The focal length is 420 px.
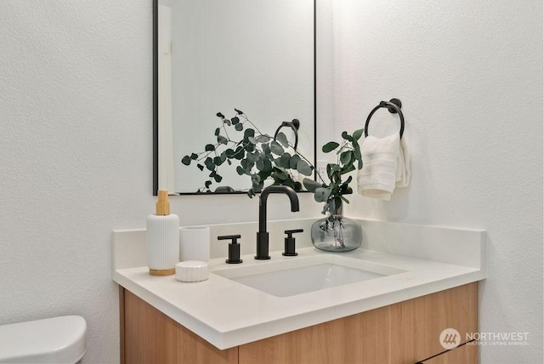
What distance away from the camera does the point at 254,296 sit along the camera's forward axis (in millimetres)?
878

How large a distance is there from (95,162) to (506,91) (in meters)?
1.12

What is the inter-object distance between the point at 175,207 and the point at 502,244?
925 millimetres

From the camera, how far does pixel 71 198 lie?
3.64 ft

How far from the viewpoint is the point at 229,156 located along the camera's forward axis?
1314 mm

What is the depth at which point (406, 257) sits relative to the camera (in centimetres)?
134

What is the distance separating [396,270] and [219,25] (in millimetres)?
947

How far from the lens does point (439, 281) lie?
102 centimetres

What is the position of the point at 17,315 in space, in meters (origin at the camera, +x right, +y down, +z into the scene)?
(-0.62, 0.33, 1.03)

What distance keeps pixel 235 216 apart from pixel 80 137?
531 mm

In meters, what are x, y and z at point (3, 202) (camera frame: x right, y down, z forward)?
(-0.65, 0.05, 1.02)

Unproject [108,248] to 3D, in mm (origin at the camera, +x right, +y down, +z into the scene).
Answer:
(-451, 184, 1158)

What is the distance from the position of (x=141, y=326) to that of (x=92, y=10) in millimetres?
849

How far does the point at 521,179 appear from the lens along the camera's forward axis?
109 cm

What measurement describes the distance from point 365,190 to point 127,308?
80cm

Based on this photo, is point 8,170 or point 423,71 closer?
point 8,170

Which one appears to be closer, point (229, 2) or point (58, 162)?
point (58, 162)

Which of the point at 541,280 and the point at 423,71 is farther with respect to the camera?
the point at 423,71

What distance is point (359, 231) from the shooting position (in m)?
1.41

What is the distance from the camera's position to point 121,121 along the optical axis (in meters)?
1.18

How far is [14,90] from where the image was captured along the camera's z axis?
3.40 ft
